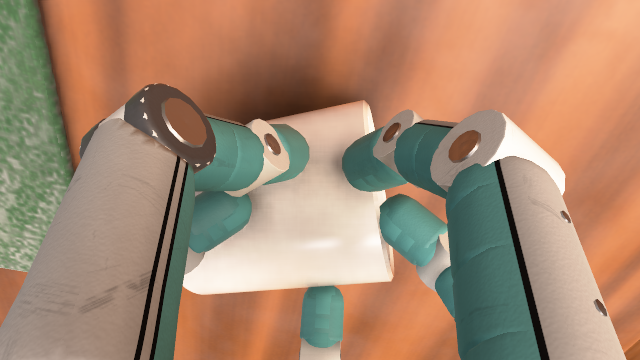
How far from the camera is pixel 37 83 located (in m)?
0.189

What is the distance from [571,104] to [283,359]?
0.922 ft

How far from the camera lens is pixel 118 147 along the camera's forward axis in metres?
0.061

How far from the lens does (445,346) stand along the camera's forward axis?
306 mm

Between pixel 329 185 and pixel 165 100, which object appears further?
pixel 329 185

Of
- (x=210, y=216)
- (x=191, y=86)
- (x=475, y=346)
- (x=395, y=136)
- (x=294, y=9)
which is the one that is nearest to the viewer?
(x=475, y=346)

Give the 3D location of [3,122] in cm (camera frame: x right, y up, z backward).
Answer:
(-16.5, 3.0, -20.3)

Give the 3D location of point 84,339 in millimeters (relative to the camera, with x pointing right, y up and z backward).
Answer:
(-25, -17, -41)

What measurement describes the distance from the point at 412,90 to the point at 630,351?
2.015 meters

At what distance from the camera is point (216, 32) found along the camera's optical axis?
17.8cm

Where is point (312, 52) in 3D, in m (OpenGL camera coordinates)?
(-0.003, 0.059, -0.181)

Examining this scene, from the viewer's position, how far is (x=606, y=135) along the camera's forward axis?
0.642ft

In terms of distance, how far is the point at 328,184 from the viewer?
139 millimetres

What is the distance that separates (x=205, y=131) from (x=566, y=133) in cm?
19.0

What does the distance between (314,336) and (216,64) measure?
5.16 inches

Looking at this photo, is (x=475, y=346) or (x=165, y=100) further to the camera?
(x=165, y=100)

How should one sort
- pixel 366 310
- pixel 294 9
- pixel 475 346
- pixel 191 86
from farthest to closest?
pixel 366 310 > pixel 191 86 > pixel 294 9 > pixel 475 346

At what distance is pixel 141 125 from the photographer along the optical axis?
0.214 feet

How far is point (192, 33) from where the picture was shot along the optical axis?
7.04 inches

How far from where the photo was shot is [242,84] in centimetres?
19.2

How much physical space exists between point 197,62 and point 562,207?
0.170 m

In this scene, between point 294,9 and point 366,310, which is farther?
point 366,310
